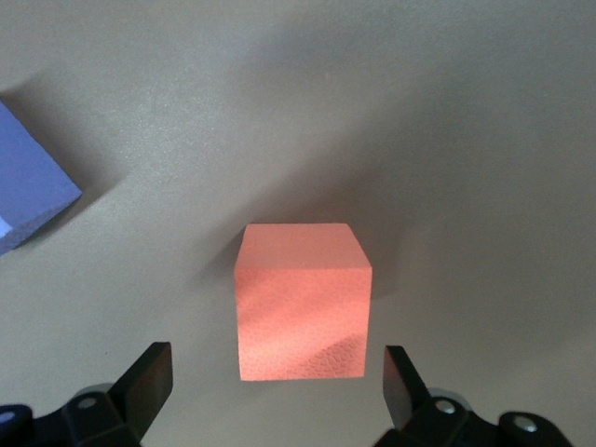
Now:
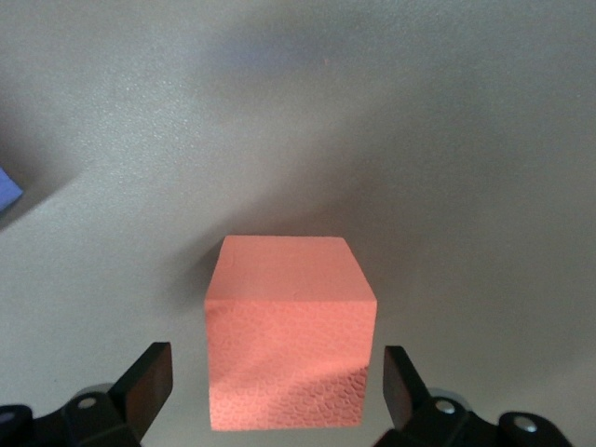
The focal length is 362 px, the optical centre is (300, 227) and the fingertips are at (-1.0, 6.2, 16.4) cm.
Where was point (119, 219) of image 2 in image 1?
[159, 212]
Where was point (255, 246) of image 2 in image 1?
[272, 231]
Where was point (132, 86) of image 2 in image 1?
[169, 102]
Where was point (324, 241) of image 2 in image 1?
[330, 226]
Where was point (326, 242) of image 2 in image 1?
[332, 227]
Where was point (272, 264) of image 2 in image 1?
[287, 244]
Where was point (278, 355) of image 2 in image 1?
[294, 314]
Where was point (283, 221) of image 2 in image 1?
[295, 210]
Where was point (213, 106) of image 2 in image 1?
[235, 116]
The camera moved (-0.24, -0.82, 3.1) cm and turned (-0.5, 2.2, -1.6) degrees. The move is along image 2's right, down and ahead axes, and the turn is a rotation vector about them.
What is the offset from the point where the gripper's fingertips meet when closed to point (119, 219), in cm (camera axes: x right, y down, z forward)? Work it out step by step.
Same point in image 1: (159, 212)
Lens distortion: small
With the camera's turn undone = (159, 212) rotated by (0.5, -2.2, 1.6) degrees = (143, 204)
Shift in x = 143 - 119 = 24 px
Pixels from centre = 143 - 300 = -157 px
Depth = (focal length × move right - pixels from centre × move ahead) / shift = (362 × (-0.24) - (-157) × 3.1) / 24 = (-86.88 - (-486.7)) / 24 = 399.82 / 24 = 16.7 cm
Right of the camera = (x - centre x) × depth / focal length = (119 - 300) × 16.7 / 362 = -8.3 cm
Down from the camera = (y - centre y) × depth / focal length = (219 - 227) × 16.7 / 362 = -0.4 cm
Offset = (right, down, depth) - fingertips = (-8.3, -0.4, 16.7) - (-1.0, 6.2, 16.4) = (-7.3, -6.6, 0.3) cm
Between the fingers? no
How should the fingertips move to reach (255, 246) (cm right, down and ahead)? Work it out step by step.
Same point in image 1: (272, 231)
Lens distortion: small
With the camera's turn undone = (272, 231) rotated by (0.5, -2.2, 1.6) degrees = (258, 227)
Shift in y = 227 - 246 = -19 px
Pixels from centre = 227 - 227 = 0 px
Depth = (focal length × move down - pixels from centre × move ahead) / shift = (362 × (-0.82) - 0 × 3.1) / (-19) = (-296.84 - 0) / (-19) = -296.84 / (-19) = 15.6 cm
Right of the camera = (x - centre x) × depth / focal length = (255 - 300) × 15.6 / 362 = -1.9 cm
Down from the camera = (y - centre y) × depth / focal length = (246 - 227) × 15.6 / 362 = 0.8 cm
Offset = (right, down, depth) - fingertips = (-1.9, 0.8, 15.6) - (-1.0, 6.2, 16.4) = (-0.9, -5.4, -0.8) cm
Between the fingers? no
